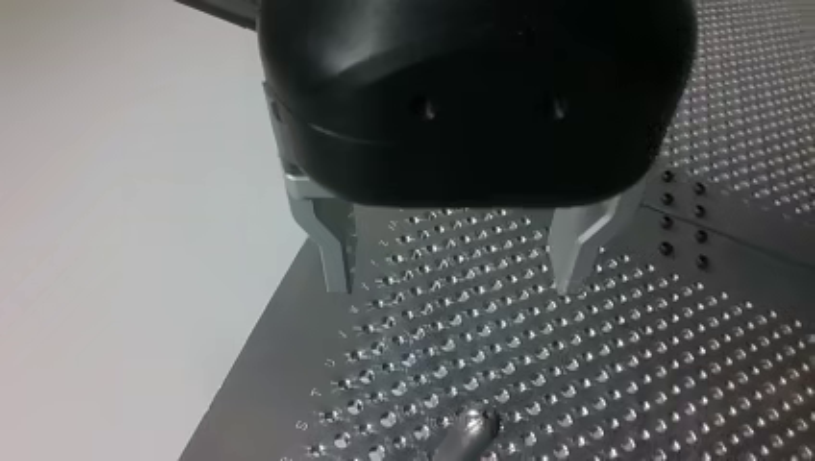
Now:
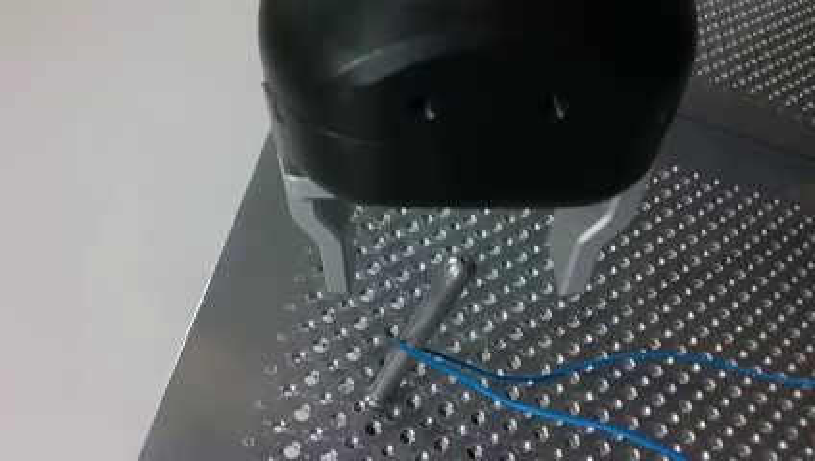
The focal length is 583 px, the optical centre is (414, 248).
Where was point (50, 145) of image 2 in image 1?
[90, 228]
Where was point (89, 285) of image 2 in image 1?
[94, 378]
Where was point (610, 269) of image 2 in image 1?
[672, 417]
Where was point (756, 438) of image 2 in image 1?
out of view
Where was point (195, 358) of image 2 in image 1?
out of view
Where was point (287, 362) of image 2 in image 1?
out of view
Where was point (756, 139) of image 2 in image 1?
out of view
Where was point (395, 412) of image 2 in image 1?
out of view
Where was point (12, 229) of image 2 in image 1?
[31, 311]
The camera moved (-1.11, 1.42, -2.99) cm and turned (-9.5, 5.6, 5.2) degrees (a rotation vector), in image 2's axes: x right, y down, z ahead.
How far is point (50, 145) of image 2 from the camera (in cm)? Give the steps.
In image 1: (90, 228)
Lens distortion: small
Without the rotation = (90, 228) rotated by (9.5, -5.6, -5.2) degrees = (0, 160)
Parallax in x = 0 - 50 = -50 px
Pixels from centre = 0 - 414 = -414 px
Depth = (focal length * move right - pixels from centre * move ahead) / parallax = (583 * (-1.11) - (-414) * (-2.99)) / (-50) = (-647.13 - 1237.86) / (-50) = -1884.99 / (-50) = 37.7 cm
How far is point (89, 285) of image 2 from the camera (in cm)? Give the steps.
In image 1: (94, 378)
Lens distortion: small
Without the rotation = (94, 378) rotated by (9.5, -5.6, -5.2) degrees = (35, 316)
Parallax in x = 35 - 89 = -54 px
Pixels from centre = 35 - 414 = -379 px
Depth = (focal length * move right - pixels from centre * move ahead) / parallax = (583 * (-1.11) - (-379) * (-2.99)) / (-54) = (-647.13 - 1133.21) / (-54) = -1780.34 / (-54) = 33.0 cm
